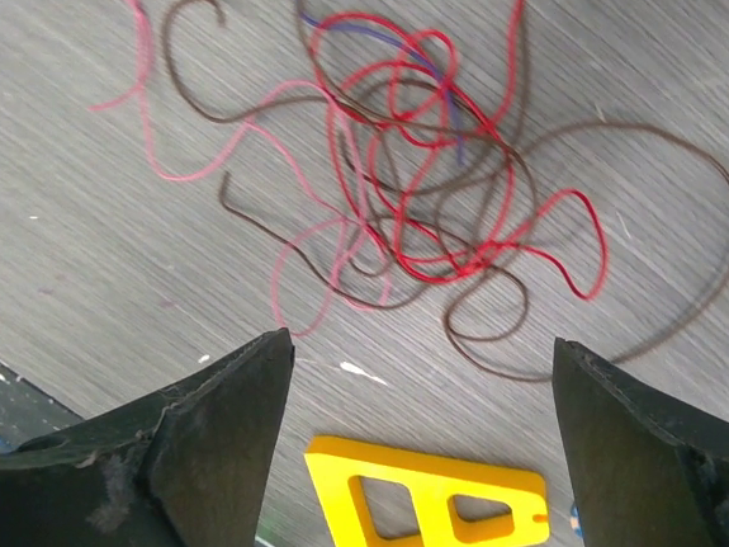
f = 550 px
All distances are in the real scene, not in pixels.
Between the point at (x=5, y=292) and the point at (x=22, y=388), the distance is 7 centimetres.
Between the point at (x=503, y=208) and the point at (x=183, y=227), the distance is 16 centimetres.
Between the point at (x=462, y=168) and the point at (x=216, y=194), the distance is 12 centimetres.
